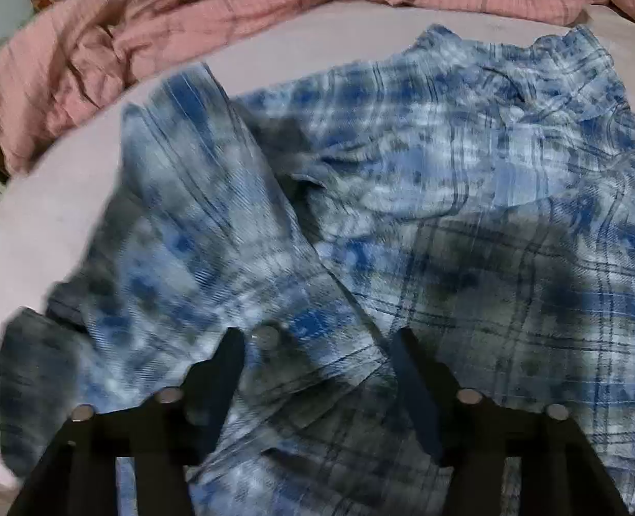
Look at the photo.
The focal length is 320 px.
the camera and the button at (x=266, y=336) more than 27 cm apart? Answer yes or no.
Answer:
No.
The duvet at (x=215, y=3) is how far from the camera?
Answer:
Looks like 36.3 cm.
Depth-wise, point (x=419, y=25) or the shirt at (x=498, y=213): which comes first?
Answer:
The shirt at (x=498, y=213) is closer to the camera.
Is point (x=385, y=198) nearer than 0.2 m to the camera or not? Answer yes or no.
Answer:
Yes.
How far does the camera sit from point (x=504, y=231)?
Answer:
That's 12.6 cm.
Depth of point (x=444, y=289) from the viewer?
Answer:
It's about 13.3 cm away.
